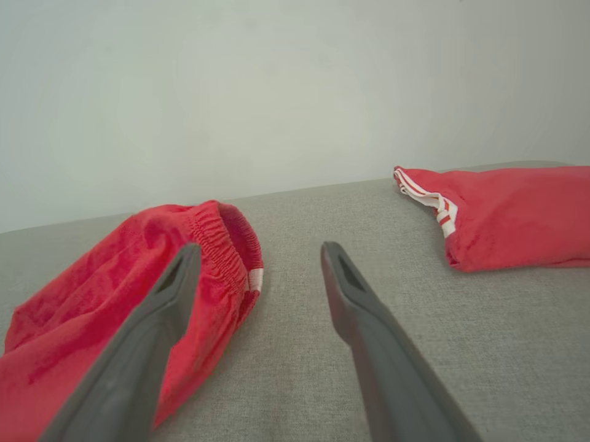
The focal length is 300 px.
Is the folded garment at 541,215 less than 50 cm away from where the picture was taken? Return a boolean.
true

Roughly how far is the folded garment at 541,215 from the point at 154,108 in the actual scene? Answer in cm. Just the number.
61.1

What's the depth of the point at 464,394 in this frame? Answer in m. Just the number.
0.176

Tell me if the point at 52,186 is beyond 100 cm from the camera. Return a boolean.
false

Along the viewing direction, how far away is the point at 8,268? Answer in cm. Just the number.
34.6

